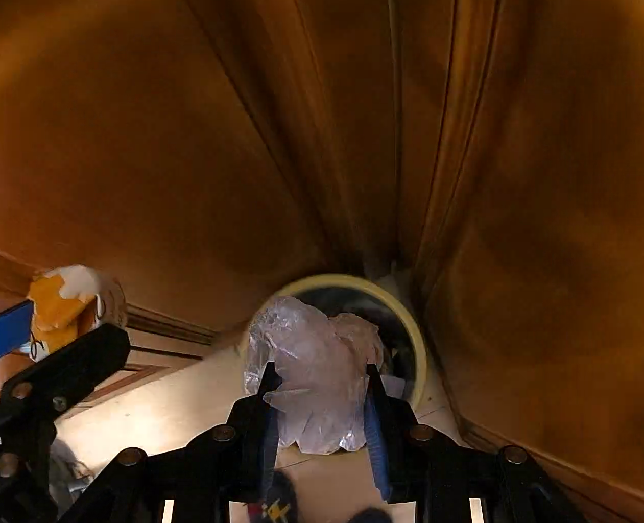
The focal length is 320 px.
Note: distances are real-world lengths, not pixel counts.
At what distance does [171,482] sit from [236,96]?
0.658ft

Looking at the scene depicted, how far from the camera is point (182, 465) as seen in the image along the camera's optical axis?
0.184ft

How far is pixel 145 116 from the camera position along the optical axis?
0.154 m

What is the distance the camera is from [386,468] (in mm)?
64

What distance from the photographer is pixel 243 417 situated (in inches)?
3.28

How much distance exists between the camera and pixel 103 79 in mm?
116

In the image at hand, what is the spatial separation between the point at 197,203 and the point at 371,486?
574 mm

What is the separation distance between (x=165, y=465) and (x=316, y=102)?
8.73 inches

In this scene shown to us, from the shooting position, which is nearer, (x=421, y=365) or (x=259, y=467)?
(x=259, y=467)

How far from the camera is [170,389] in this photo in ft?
2.038

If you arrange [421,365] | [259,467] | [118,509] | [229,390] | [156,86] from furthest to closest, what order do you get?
[229,390] > [421,365] > [156,86] > [259,467] > [118,509]

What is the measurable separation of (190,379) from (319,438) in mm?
615

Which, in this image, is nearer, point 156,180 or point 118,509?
point 118,509

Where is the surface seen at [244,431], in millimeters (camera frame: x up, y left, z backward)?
(-47, 22, -76)

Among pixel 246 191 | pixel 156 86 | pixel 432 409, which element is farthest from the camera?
pixel 432 409

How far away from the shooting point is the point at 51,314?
7.4 cm

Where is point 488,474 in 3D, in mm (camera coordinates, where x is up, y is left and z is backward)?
(-52, -43, -57)

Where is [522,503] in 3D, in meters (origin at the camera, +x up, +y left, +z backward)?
(-0.051, -0.045, -0.042)

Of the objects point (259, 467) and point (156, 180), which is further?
point (156, 180)

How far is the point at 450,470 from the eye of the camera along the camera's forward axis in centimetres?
5.5

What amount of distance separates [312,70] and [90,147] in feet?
0.486

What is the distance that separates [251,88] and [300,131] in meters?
0.059

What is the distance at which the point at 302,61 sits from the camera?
0.547 feet
